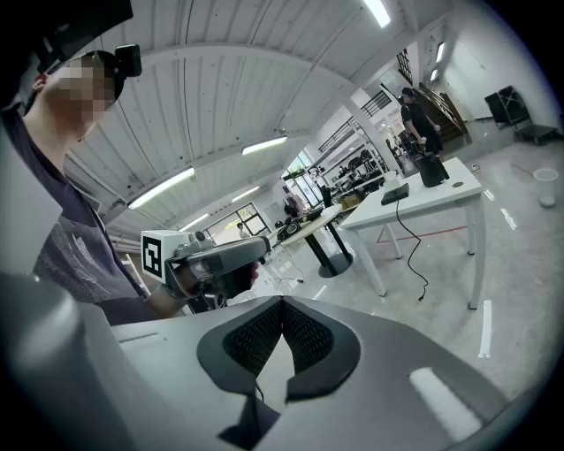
Question: Given point (218, 118) and point (179, 201), return the one farther from the camera.
Answer: Point (179, 201)

Question: how far point (283, 266) from point (280, 196)
Don't use digits.
Answer: Three hundred forty-four centimetres

Question: Camera distance of point (264, 210)? Don't use digits.
Answer: Five hundred forty centimetres

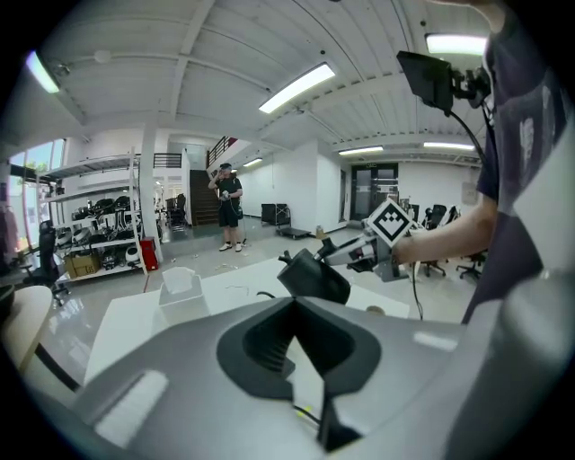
Question: Given point (174, 167) and point (298, 216), return the one farther from the camera.
Answer: Point (174, 167)

Question: how far point (353, 163) from point (259, 210)
Don't use digits.
Answer: Four hundred seventeen centimetres

Question: Camera distance of point (259, 210)? Don't use digits.
Answer: Five hundred thirty-seven centimetres

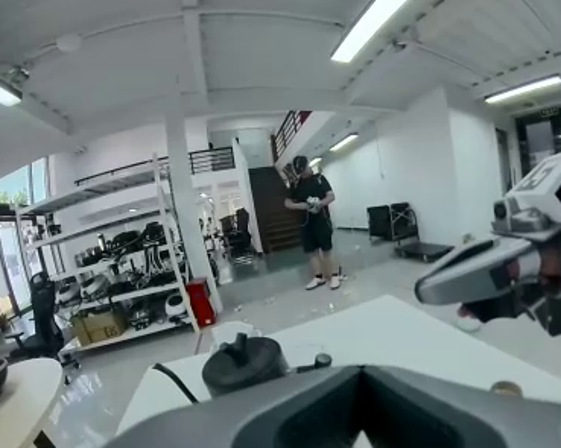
Question: Given point (336, 280) and point (510, 307), return the one farther from the camera.
Answer: Point (336, 280)

Question: how far point (233, 110) from point (541, 176)
Don't use digits.
Answer: Three hundred forty-six centimetres

Question: Camera distance of point (339, 75)? Don't use digits.
Answer: Two hundred eighty-eight centimetres

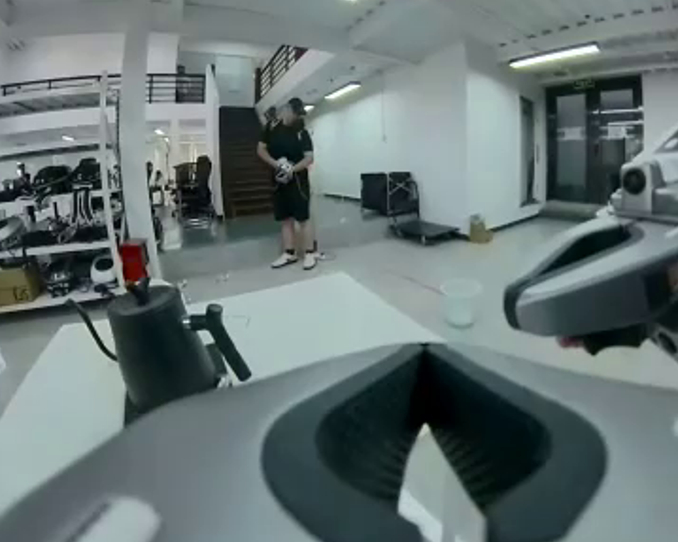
Question: Given point (412, 216) and point (182, 238), return the one farther from the camera.
Answer: Point (412, 216)

Question: how far point (465, 14) from point (593, 208)
Don't use digits.
Answer: Four hundred centimetres

Question: Camera distance of point (593, 208)? Don't use digits.
Answer: Three hundred sixty-three centimetres

